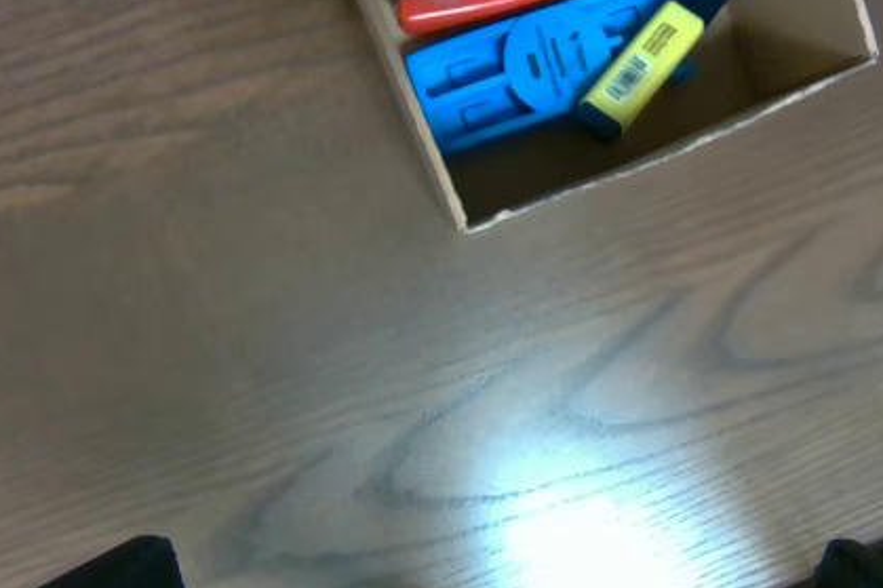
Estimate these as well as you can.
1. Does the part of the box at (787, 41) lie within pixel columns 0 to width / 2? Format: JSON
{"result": "no"}
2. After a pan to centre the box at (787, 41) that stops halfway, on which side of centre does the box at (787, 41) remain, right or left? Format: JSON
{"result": "right"}
